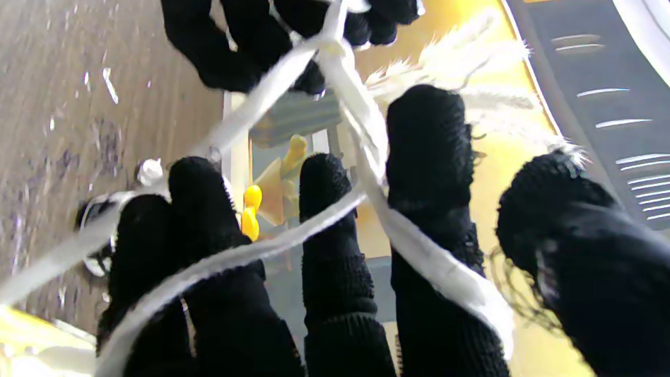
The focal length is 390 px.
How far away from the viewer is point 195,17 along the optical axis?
0.163 m

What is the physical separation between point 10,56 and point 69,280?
0.476 ft

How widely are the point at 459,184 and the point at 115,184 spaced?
1.069 ft

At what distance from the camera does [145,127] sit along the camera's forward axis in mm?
400

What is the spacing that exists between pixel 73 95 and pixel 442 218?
313 mm

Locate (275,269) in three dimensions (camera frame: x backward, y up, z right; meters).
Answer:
(-0.518, -0.109, -0.081)

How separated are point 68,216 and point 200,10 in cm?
18.3

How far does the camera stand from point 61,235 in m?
0.245

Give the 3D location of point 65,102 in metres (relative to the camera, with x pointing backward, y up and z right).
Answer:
(-0.273, 0.064, -0.199)

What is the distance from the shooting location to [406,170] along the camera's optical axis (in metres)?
0.079

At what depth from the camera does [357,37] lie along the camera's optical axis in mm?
181

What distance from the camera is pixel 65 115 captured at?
270 mm

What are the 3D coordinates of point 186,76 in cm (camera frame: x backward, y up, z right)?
(-56.8, 16.9, -22.5)

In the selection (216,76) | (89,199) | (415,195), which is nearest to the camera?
(415,195)

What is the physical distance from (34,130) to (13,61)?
4.4 centimetres

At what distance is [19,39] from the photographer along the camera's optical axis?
235mm

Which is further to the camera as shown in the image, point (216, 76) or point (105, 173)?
point (105, 173)

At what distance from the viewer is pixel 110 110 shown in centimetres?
33.5

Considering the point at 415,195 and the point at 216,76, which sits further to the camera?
the point at 216,76

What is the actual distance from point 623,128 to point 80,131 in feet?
2.247

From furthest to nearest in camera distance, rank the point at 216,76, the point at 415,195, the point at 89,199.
the point at 89,199 > the point at 216,76 > the point at 415,195

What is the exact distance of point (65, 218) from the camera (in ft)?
0.830
